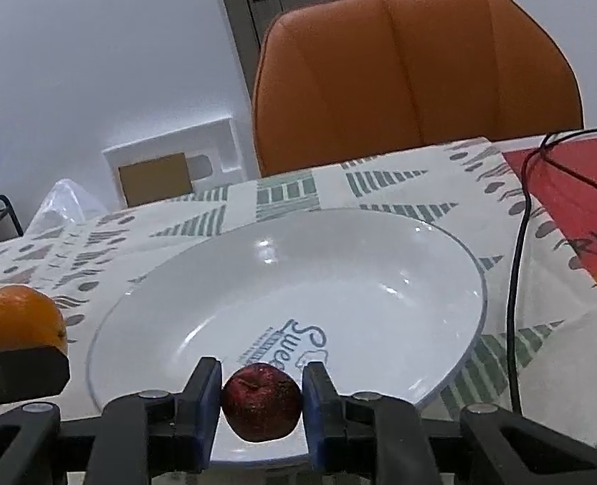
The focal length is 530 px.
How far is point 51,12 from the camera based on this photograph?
5.095 feet

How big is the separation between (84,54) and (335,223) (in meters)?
1.609

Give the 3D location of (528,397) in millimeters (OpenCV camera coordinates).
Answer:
(103, 68, 216)

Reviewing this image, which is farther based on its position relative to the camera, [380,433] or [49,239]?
[49,239]

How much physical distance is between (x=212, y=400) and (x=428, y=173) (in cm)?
39.5

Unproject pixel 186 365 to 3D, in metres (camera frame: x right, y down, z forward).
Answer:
(-0.063, 0.069, 0.293)

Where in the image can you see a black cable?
(524, 230)

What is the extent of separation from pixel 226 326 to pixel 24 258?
1.032ft

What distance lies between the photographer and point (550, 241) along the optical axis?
30.2 cm

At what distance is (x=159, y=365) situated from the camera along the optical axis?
287 mm

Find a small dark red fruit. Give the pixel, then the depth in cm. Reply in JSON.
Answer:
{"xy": [262, 402], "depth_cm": 11.7}

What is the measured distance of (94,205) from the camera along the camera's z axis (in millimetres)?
1718

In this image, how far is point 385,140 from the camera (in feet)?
2.468

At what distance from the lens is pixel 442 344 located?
0.770 feet

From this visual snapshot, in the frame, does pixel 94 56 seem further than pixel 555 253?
Yes

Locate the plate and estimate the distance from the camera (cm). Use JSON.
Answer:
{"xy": [323, 287], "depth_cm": 32.6}

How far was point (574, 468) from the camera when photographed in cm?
6.9

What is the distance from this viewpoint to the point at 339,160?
723mm

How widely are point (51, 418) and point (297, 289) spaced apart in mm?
256

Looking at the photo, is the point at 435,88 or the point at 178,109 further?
the point at 178,109
